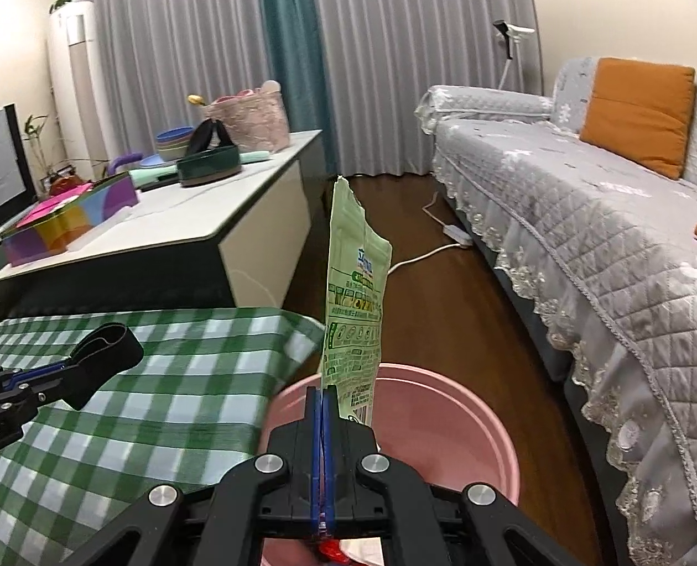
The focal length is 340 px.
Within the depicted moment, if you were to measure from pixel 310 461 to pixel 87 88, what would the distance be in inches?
96.04

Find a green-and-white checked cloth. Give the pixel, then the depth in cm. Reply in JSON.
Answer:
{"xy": [188, 372], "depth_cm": 31.4}

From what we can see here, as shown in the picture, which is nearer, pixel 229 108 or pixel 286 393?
pixel 286 393

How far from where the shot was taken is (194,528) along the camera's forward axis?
0.184 feet

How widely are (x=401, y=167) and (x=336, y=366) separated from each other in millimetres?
2206

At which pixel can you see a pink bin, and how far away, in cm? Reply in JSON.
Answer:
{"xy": [486, 423], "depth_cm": 28.2}

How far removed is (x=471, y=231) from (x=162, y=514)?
1215 millimetres

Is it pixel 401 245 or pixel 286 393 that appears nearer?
pixel 286 393

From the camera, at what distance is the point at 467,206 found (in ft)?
3.605

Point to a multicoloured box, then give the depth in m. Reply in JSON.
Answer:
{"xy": [71, 224], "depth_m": 0.422}

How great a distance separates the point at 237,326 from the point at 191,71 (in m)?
2.222

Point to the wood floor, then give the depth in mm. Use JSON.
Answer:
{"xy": [503, 316], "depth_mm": 836}

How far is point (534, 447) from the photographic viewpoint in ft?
1.644

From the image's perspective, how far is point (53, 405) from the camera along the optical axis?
26.6 centimetres

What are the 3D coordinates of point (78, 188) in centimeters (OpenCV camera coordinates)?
(-51.5, -20.1, 48.9)

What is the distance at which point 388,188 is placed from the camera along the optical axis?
1.930 meters

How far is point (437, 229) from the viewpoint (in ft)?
4.457

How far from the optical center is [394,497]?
0.210ft

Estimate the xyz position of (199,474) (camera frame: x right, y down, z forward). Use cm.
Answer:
(-11.3, 14.6, 21.2)

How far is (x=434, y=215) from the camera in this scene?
4.905 feet

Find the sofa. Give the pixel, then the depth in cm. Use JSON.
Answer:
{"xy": [597, 218], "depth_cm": 40.3}

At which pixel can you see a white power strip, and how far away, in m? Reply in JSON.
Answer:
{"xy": [456, 232], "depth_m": 1.225}

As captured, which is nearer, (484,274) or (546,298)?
(546,298)
